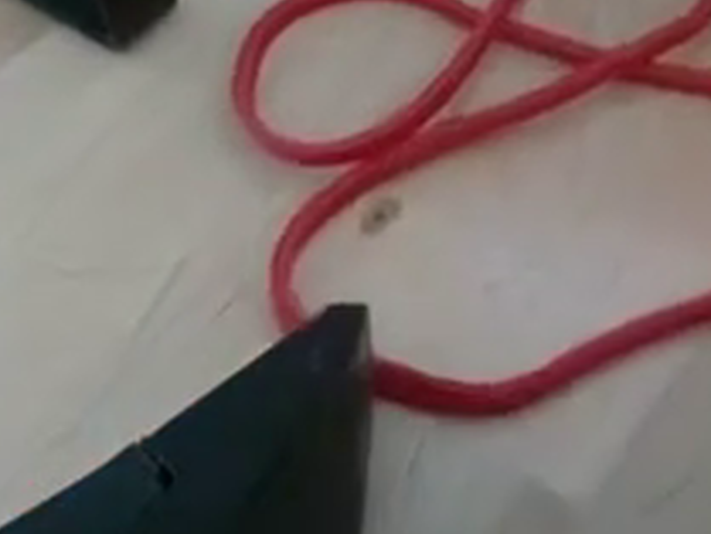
- lens-to-surface at (212, 528) distance: 6.7 centimetres
- true distance the surface at (69, 508) to the surface at (62, 175): 6.3 centimetres
- the surface at (447, 120) camera distance: 12.5 centimetres
